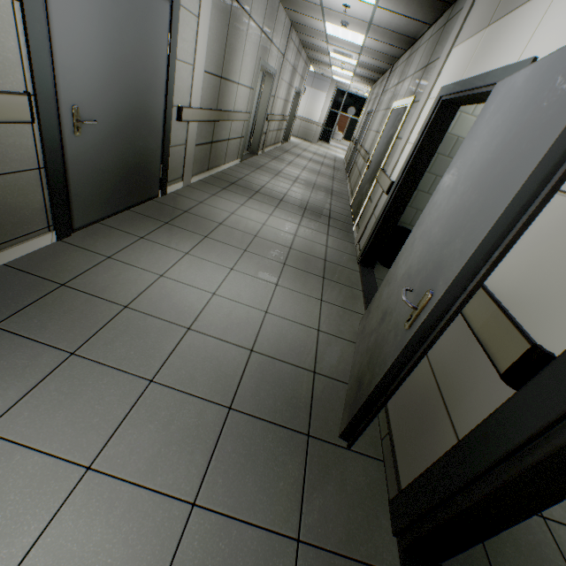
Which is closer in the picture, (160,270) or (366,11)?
(160,270)

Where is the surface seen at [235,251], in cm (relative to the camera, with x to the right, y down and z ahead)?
(-56, -37, 332)

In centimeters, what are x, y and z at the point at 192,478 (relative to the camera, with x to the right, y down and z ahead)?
(-43, 94, 136)

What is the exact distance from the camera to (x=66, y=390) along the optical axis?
59.9 inches

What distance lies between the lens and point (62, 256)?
93.7 inches

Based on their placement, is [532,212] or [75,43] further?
[75,43]

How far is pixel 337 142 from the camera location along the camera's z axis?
79.4 feet

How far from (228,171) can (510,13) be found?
16.5 feet

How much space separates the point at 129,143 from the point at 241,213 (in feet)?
5.69

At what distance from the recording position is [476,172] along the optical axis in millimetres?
1406

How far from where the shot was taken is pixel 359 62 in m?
9.16

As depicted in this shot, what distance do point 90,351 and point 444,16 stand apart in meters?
6.08

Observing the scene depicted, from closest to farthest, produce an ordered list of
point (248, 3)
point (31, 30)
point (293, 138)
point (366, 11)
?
1. point (31, 30)
2. point (248, 3)
3. point (366, 11)
4. point (293, 138)

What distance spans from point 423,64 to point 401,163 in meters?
2.10

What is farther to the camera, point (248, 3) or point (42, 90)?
point (248, 3)

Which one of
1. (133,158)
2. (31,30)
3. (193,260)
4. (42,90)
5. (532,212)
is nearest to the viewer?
(532,212)

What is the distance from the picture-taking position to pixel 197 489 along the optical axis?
1.33m

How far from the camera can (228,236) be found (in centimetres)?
359

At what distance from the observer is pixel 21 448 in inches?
49.8

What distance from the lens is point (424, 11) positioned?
4297 mm

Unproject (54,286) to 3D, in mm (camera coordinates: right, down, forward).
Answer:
(-1691, 23, 2094)

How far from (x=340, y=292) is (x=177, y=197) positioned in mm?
2744

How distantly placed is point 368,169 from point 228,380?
5.64 metres
